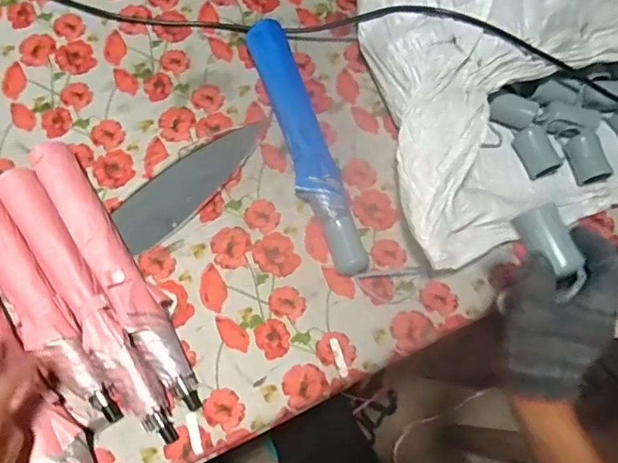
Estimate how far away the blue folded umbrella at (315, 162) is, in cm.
59.2
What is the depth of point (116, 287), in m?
0.505
